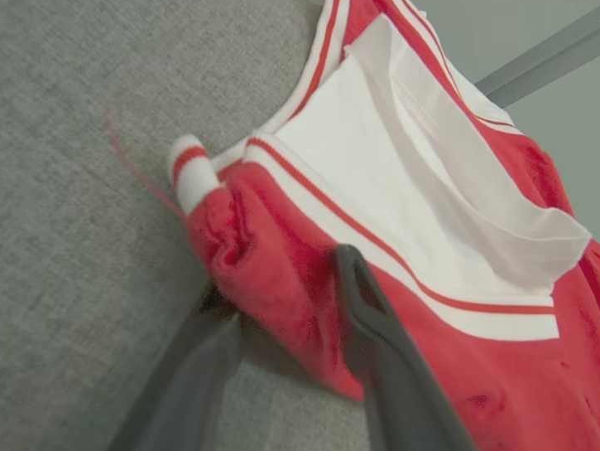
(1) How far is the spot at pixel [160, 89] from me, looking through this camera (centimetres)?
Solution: 10.9 cm
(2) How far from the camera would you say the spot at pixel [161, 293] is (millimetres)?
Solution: 91 mm
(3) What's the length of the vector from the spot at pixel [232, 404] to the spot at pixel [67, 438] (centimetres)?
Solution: 3.6 cm
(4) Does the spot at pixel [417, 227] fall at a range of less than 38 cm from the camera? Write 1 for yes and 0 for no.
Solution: 1
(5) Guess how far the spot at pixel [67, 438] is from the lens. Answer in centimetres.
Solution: 7.0 cm
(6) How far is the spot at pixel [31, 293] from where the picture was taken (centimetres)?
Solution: 7.4 cm
